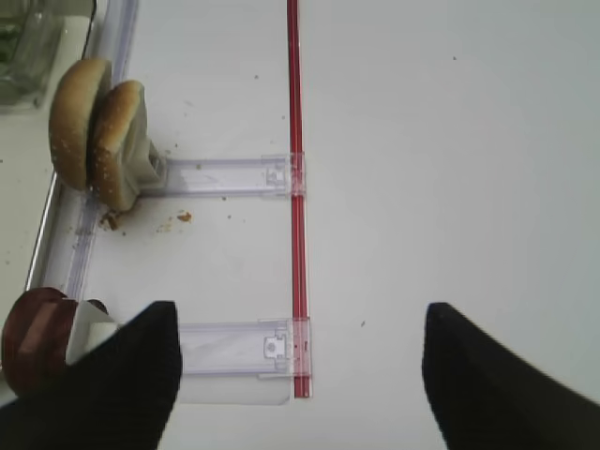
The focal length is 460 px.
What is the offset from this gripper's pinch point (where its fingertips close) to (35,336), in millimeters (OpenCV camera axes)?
(-150, 37, 139)

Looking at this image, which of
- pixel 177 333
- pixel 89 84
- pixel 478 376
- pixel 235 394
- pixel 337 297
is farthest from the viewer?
pixel 337 297

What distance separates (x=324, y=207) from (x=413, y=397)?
0.499 ft

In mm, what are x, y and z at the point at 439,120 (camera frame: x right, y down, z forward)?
(121, -80, 407)

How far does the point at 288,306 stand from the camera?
332mm

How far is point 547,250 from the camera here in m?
0.352

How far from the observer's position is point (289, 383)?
308mm

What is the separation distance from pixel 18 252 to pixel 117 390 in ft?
1.048

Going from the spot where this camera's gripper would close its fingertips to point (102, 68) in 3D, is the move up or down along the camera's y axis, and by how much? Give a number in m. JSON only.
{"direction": "up", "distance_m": 0.124}

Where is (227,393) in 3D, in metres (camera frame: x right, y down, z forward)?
(-0.050, 0.121, 0.305)

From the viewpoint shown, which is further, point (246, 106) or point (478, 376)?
point (246, 106)

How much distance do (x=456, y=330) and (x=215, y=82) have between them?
14.79 inches

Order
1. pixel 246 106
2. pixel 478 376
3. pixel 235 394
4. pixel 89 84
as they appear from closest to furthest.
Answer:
pixel 478 376
pixel 89 84
pixel 235 394
pixel 246 106

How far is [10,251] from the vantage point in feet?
1.143

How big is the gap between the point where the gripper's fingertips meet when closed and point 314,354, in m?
0.208

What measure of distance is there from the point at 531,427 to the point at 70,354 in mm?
255

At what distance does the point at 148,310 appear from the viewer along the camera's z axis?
4.33 inches

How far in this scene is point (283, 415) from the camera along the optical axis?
0.299 metres

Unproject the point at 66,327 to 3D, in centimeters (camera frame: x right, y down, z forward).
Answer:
(-13.7, 6.8, 26.7)

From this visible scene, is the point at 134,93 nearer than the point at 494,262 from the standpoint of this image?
Yes

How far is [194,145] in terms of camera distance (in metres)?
0.394

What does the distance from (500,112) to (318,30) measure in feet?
0.624

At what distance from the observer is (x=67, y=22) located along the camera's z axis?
1.495 ft

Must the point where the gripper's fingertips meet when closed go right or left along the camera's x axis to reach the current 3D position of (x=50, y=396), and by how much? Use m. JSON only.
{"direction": "left", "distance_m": 0.041}

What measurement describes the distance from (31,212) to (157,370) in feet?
1.047

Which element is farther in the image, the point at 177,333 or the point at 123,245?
the point at 123,245

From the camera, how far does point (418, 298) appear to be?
335 millimetres
